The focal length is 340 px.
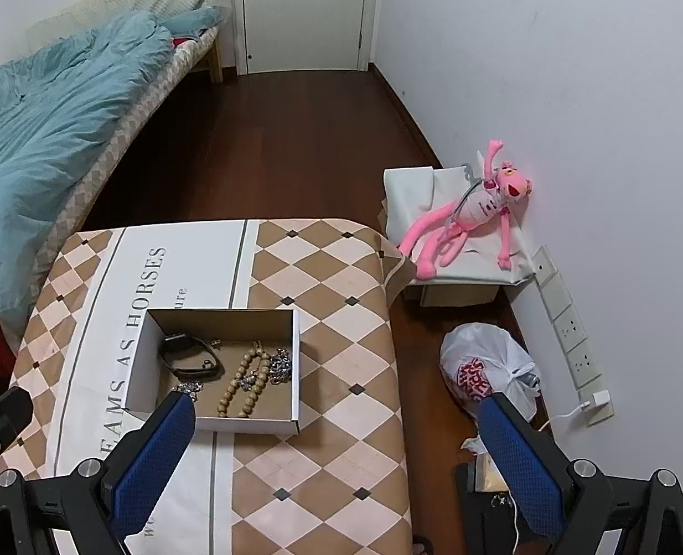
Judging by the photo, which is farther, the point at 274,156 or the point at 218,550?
the point at 274,156

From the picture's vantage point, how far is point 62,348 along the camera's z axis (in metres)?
0.365

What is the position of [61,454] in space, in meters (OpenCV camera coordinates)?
(-0.357, 0.217, 0.278)

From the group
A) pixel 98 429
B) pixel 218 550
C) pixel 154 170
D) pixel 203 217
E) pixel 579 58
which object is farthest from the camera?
pixel 154 170

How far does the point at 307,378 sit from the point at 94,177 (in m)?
0.713

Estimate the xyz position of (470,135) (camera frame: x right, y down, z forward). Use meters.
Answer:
(0.440, -0.488, 1.039)

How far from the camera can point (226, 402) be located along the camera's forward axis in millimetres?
350

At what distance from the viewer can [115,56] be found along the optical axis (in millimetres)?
889

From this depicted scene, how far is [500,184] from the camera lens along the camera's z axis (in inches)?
30.74

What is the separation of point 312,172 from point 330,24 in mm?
1395

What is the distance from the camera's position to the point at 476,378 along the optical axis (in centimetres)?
66.2

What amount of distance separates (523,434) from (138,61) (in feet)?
4.303

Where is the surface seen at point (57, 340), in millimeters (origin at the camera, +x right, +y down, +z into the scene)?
(-424, 86, 372)

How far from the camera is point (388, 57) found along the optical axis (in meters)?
1.789

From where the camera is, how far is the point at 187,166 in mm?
1357

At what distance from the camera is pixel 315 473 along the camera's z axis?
0.316 meters

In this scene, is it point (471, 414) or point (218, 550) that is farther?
point (471, 414)

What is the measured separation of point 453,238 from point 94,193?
931 millimetres

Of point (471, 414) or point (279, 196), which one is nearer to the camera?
point (471, 414)

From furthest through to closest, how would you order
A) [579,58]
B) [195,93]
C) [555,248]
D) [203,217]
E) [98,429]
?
[195,93]
[203,217]
[555,248]
[579,58]
[98,429]

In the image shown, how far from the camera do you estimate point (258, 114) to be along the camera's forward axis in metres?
1.676

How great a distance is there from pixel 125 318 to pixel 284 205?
0.888 meters

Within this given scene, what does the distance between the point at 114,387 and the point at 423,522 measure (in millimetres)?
699
